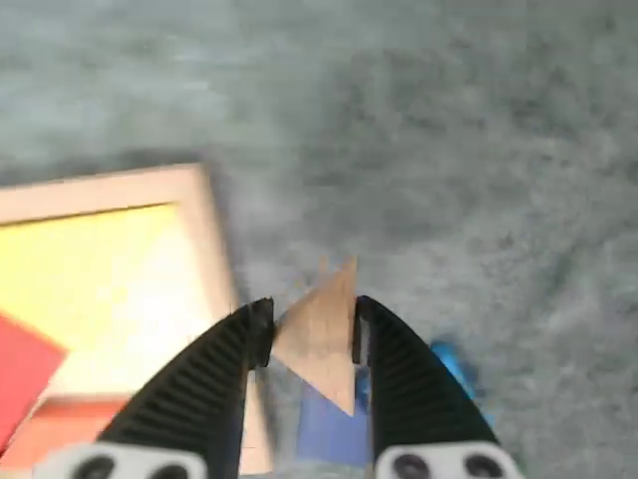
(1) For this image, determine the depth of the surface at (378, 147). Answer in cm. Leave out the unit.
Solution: 13.4
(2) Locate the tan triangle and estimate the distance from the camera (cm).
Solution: (316, 334), 11.7 cm
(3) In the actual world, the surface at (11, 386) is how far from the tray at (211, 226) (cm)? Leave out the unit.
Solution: 9.9
